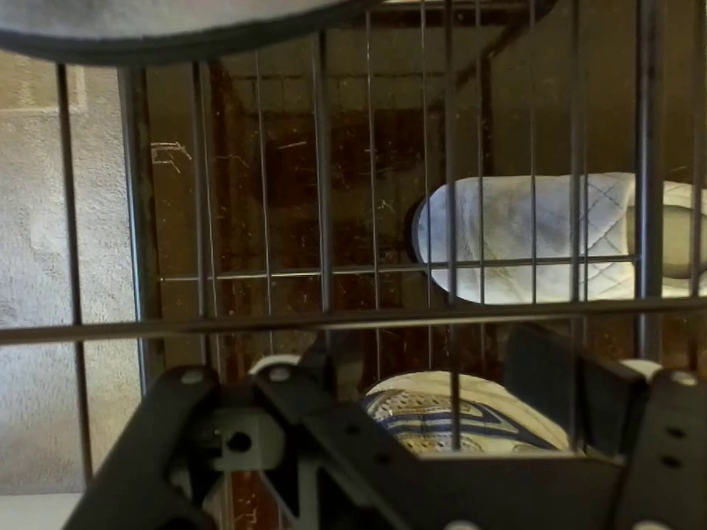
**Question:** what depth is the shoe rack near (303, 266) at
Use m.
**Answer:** 0.439 metres from the camera.

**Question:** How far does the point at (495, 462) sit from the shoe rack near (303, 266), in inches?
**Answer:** About 13.8 inches, straight-line.

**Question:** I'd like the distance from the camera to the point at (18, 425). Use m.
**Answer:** 1.186 metres from the camera.

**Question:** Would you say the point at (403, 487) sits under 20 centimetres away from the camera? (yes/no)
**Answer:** Yes

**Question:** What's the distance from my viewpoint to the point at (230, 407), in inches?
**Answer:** 4.5 inches from the camera.

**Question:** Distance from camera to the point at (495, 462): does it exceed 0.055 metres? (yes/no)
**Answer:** Yes

